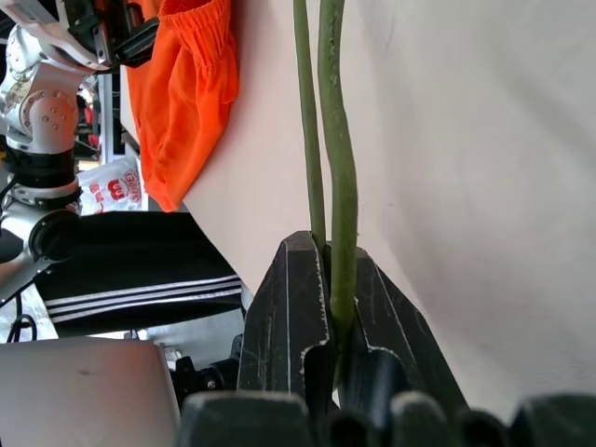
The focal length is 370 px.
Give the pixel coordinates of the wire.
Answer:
(337, 140)

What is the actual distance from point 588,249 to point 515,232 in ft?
0.05

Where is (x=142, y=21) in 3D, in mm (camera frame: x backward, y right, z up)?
(-299, -123, 165)

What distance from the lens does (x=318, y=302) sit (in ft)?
0.21

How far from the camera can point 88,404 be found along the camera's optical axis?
0.26 metres

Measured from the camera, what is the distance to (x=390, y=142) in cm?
12.6

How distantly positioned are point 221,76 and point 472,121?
157 millimetres

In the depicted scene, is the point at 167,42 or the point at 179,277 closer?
the point at 167,42

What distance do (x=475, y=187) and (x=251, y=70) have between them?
0.510 feet

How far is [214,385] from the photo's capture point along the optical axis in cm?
32.9

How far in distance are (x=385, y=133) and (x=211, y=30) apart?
129mm

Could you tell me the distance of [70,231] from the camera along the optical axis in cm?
41.1

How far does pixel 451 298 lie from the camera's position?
0.356ft

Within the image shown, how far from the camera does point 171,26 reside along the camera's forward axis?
0.20 meters

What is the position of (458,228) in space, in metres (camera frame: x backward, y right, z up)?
(-0.105, 0.048, -0.002)

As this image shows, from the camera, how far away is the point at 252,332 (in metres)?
0.06

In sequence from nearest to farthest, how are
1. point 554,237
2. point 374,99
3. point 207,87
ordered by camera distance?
point 554,237, point 374,99, point 207,87

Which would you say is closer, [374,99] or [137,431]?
[374,99]
